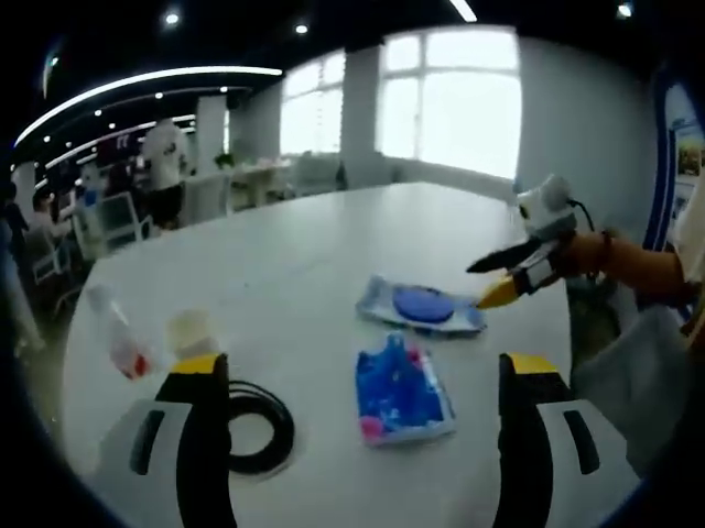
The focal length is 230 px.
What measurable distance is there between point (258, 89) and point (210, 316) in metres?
5.815

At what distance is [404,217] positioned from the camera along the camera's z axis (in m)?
0.904

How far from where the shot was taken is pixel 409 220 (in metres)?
0.872

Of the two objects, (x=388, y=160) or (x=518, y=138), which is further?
(x=388, y=160)

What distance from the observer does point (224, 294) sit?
0.394m

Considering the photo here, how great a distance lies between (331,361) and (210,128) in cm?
593.8

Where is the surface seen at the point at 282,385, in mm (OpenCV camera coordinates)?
(-97, 156, 244)

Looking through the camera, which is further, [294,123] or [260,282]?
[294,123]

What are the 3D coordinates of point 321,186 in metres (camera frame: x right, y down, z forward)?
(-0.455, -0.799, 2.497)

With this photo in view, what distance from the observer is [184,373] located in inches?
2.58

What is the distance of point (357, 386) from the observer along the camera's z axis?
0.246 meters

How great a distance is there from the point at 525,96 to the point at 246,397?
2.597 meters

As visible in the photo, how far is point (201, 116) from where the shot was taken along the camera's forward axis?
3.613 metres

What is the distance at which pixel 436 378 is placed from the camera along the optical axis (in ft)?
0.855

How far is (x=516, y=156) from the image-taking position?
5.571 feet

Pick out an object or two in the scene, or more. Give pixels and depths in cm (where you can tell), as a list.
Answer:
- black cable coil [256,426]
- blue packet [401,393]: 22.8 cm

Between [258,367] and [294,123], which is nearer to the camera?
[258,367]

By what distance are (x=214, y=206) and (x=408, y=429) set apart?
5.602 feet
